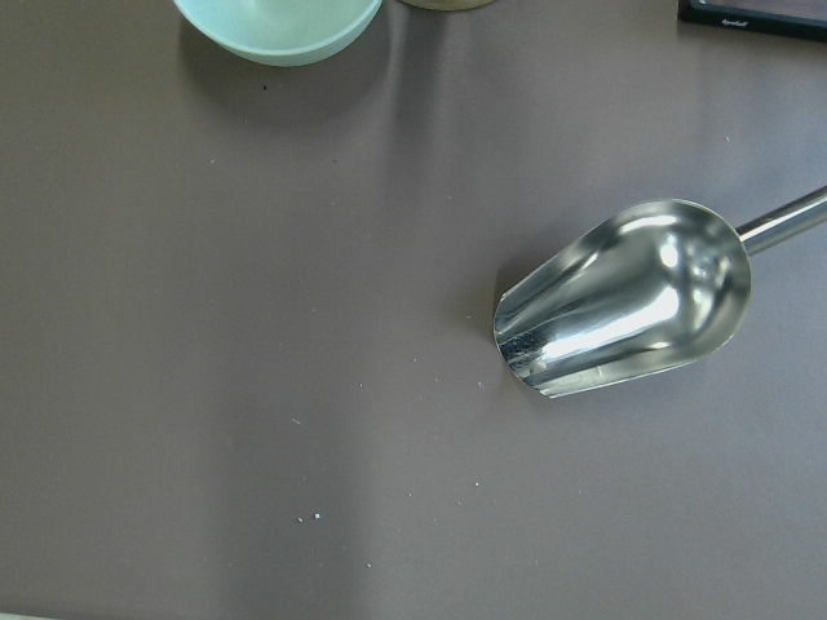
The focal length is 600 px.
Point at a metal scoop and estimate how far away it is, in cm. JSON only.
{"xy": [622, 299], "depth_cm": 35.5}
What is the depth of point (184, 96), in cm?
38.4
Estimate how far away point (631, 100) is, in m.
0.385
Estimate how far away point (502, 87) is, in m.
0.385
